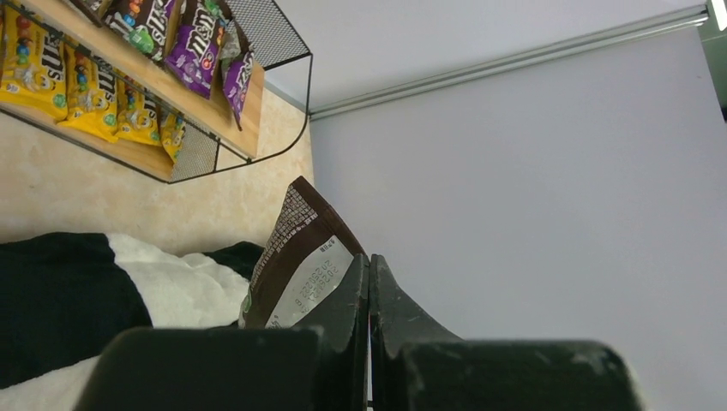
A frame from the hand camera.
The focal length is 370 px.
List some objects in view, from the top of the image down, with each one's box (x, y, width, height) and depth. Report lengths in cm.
purple candy bag: [165, 0, 66, 98]; 39.4 cm
wooden shelf rack: [0, 0, 312, 183]; 43.5 cm
yellow candy bag: [0, 6, 68, 115]; 38.1 cm
purple candy bag: [222, 24, 32, 106]; 43.9 cm
yellow candy bag: [58, 46, 60, 96]; 43.4 cm
yellow candy bag: [116, 80, 46, 66]; 48.3 cm
yellow candy bag: [161, 113, 24, 51]; 52.4 cm
black and white cloth: [0, 233, 262, 178]; 31.8 cm

